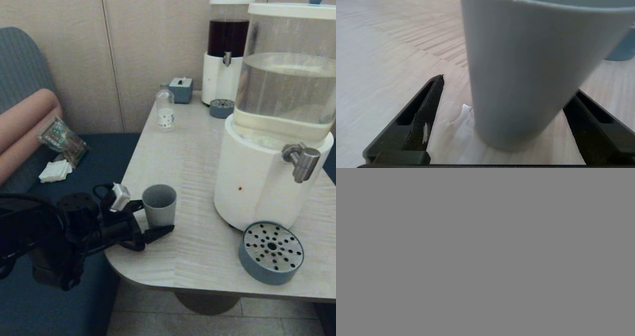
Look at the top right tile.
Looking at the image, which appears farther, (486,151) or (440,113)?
(440,113)

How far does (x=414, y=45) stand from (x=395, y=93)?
0.120 metres

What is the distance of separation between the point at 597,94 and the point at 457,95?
172 mm

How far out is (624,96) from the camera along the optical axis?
0.622ft

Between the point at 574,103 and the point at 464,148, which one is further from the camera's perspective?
the point at 464,148

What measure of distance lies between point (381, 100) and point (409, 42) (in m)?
0.144

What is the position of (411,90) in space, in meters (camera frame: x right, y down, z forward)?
(-0.087, 0.006, 0.179)

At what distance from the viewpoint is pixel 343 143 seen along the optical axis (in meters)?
0.127

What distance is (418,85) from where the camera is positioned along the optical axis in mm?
187

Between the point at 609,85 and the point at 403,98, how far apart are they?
0.262 m

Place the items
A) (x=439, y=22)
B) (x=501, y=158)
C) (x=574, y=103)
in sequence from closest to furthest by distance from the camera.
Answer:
1. (x=574, y=103)
2. (x=501, y=158)
3. (x=439, y=22)

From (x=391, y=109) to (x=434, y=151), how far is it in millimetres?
70

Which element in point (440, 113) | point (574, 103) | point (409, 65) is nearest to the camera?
point (574, 103)

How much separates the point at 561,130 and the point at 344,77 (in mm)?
263

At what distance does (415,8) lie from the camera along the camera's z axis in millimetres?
395

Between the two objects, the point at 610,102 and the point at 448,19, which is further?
the point at 448,19

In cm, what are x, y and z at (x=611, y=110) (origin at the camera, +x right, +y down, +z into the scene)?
(13.9, 2.8, 16.7)

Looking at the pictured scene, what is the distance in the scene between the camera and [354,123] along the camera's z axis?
142 millimetres

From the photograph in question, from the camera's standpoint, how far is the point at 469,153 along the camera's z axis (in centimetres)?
12.5

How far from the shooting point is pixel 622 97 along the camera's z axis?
187 mm

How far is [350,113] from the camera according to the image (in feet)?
0.493

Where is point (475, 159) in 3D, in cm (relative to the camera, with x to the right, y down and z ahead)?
(-0.8, 5.9, 12.2)

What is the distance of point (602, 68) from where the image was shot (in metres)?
0.234
